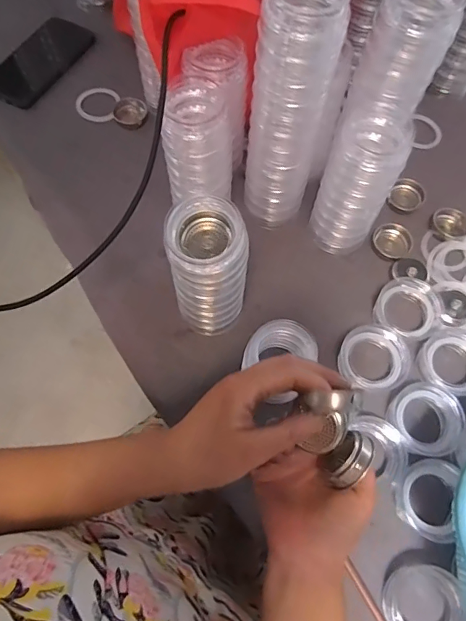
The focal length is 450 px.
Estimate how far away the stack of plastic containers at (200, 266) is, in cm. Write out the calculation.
Endpoints: (193, 198), (224, 330)
Actual size: about 12.8 cm
Size in pixels = sqrt((224 - 193)^2 + (330 - 198)^2) = 136 px
Distance = focal length * actual size / size in pixels = 450 * 12.8 / 136 = 42.4 cm
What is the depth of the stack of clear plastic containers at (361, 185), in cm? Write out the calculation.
Endpoints: (381, 118), (336, 254)
Actual size: about 15.1 cm
Size in pixels = sqrt((381 - 336)^2 + (254 - 118)^2) = 143 px
Distance = focal length * actual size / size in pixels = 450 * 15.1 / 143 = 47.5 cm
